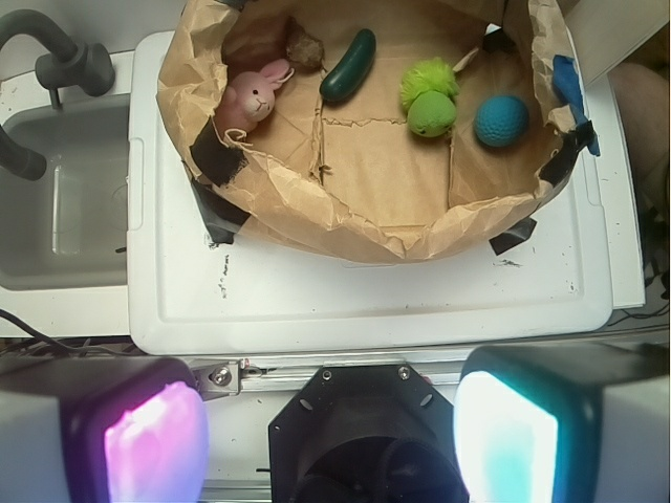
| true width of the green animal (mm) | 43 |
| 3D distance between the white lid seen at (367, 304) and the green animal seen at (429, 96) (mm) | 172 |
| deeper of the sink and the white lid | sink |
